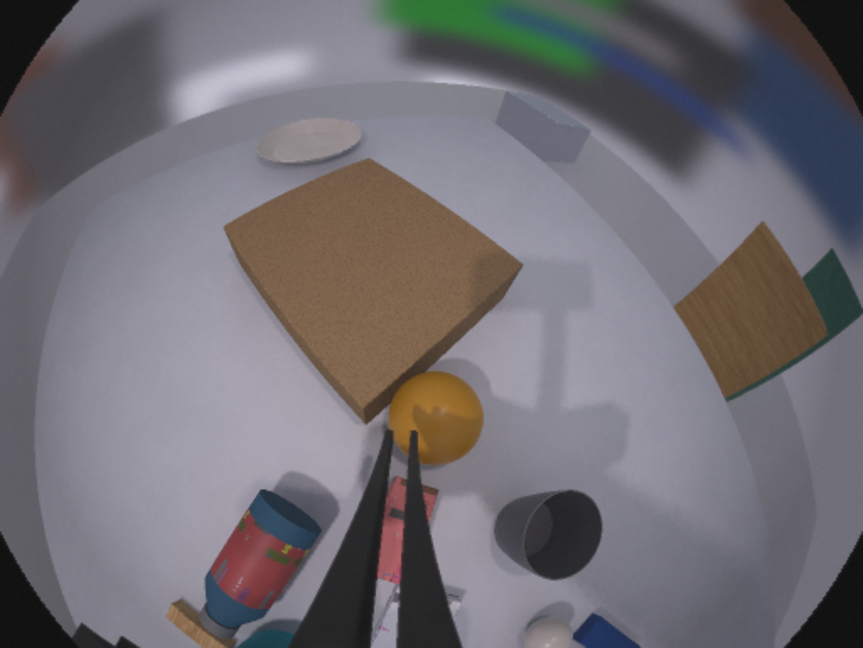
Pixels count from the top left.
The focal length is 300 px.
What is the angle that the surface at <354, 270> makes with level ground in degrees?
0
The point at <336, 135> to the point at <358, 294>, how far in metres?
0.41
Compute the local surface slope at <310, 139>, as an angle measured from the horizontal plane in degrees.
2
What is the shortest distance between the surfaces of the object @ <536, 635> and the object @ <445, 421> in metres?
0.16
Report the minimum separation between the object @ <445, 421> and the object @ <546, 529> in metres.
0.06
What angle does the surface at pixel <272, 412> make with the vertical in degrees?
90
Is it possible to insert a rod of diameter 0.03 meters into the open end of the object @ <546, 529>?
Yes.
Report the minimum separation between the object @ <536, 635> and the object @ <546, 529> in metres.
0.06
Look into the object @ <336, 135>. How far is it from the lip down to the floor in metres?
0.02
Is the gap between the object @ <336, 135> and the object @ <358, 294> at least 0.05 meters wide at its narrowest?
Yes.
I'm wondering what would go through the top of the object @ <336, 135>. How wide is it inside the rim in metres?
0.18
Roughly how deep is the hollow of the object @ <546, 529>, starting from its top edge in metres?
0.06
